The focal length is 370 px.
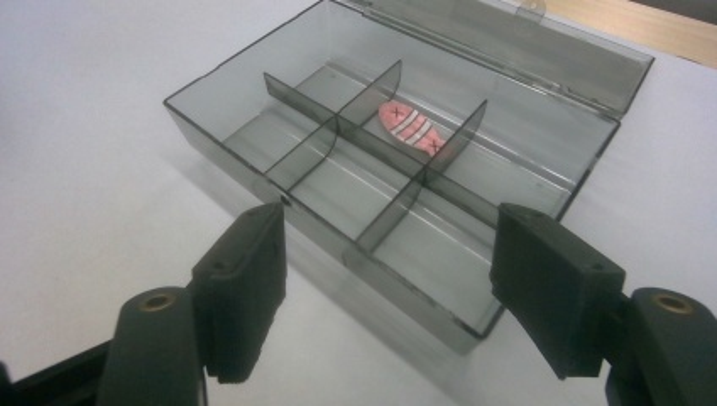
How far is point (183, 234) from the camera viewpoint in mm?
197

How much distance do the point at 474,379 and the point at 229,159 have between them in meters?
0.15

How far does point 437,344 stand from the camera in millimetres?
161

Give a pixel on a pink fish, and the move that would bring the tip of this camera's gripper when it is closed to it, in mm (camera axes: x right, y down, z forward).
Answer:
(410,127), offset (22, -51, 108)

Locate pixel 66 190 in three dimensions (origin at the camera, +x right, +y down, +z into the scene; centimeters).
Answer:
(-17.5, -0.7, 21.9)

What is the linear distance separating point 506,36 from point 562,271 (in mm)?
253

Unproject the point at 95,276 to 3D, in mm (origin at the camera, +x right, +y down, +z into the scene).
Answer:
(-135, 38, 188)

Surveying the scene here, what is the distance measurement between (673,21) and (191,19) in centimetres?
41.1

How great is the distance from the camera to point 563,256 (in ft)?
0.23

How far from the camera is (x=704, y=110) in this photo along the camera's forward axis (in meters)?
0.23

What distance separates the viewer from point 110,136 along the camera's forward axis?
24.1 cm

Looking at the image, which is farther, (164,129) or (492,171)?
(164,129)

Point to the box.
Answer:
(398,181)

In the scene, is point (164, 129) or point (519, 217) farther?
point (164, 129)

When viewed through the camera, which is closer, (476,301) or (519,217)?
(519,217)

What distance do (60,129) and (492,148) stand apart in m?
0.28

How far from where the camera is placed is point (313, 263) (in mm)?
183

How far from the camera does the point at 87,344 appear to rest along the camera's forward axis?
16.9cm

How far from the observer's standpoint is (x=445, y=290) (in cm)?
17.3
